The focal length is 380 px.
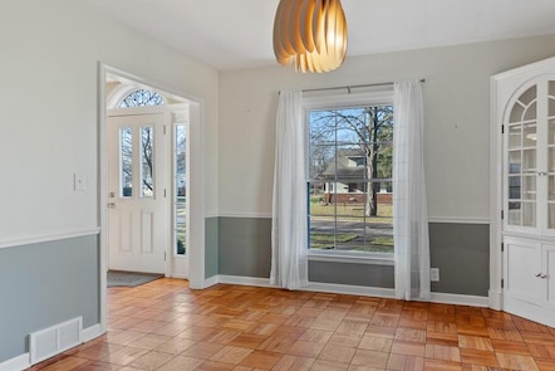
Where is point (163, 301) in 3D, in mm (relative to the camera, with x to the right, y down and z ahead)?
(-1120, 1167, 3985)

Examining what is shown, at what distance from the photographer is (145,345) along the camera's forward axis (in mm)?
2919

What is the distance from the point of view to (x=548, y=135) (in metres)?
2.93

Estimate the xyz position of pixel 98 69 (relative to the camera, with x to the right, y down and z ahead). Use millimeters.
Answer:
(-1373, -901, 3174)

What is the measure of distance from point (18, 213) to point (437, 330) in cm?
310

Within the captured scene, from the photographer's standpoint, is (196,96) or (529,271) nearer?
(529,271)

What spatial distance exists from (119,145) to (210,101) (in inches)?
58.5

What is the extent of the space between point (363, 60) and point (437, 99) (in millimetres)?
880

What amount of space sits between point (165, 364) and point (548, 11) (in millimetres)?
3824

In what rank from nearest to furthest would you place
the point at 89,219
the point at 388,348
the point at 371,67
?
the point at 388,348, the point at 89,219, the point at 371,67

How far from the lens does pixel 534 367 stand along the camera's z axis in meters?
2.25

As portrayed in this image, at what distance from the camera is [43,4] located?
9.16ft

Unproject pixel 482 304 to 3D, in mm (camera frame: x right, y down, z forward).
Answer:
(1981, 1149, 3430)

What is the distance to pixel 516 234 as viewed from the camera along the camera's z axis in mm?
3168

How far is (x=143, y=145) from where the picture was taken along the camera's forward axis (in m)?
5.09

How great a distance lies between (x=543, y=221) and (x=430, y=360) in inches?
62.5

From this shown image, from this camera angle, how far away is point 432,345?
8.71 feet

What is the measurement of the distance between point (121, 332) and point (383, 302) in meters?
2.34

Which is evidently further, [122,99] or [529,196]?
[122,99]

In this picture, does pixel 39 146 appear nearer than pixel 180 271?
Yes

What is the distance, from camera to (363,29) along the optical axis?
3293 mm

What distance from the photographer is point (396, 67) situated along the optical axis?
12.5 feet

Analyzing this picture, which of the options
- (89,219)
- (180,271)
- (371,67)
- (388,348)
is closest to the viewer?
(388,348)
